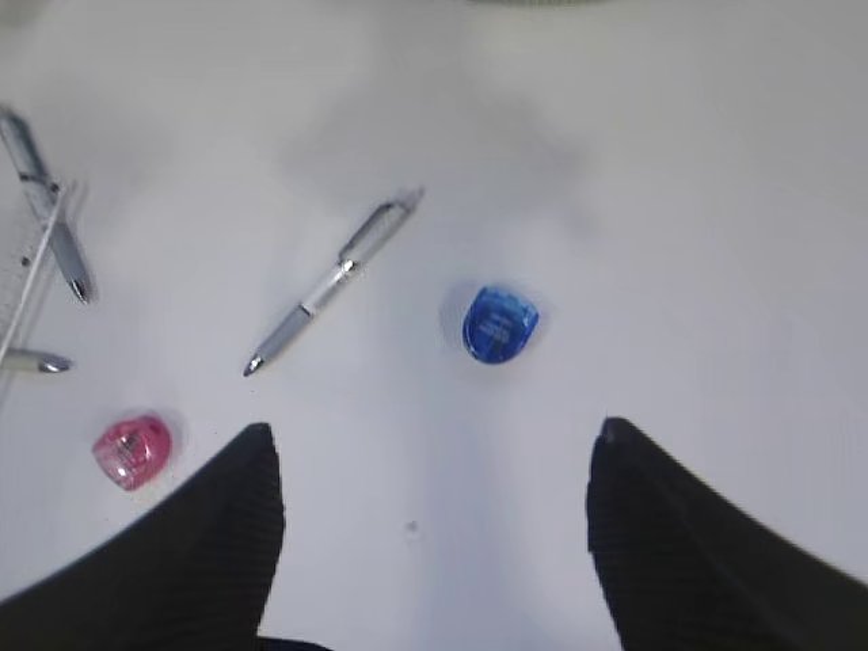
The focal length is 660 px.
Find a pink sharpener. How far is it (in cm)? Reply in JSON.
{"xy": [133, 450], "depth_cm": 39.1}
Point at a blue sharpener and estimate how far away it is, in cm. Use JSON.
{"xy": [497, 323], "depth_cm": 35.7}
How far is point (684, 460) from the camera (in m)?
0.357
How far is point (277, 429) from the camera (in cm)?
39.6
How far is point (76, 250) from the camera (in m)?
0.420
